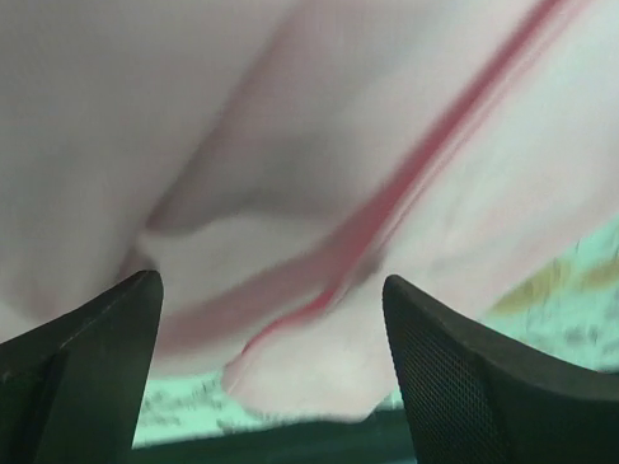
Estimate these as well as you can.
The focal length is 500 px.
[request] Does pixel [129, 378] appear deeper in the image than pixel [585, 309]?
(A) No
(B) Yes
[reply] A
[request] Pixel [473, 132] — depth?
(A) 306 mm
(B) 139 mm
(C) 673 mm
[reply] B
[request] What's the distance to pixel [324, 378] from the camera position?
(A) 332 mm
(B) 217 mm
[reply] B
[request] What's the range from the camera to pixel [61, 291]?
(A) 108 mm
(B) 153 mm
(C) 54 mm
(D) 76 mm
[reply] B
